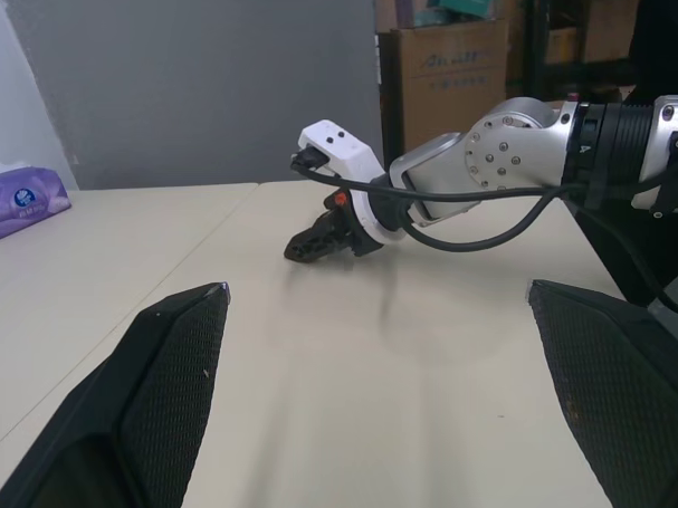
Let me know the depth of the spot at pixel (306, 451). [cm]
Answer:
24.1 cm or so.
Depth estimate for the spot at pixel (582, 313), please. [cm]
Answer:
7.9 cm from the camera.
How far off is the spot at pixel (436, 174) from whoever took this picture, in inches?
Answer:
12.6 in.
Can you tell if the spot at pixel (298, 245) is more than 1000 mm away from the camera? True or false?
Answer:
false
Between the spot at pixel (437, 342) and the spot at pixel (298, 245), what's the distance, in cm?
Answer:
It comes to 17.4 cm.
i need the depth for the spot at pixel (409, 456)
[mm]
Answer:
Maybe 229 mm.
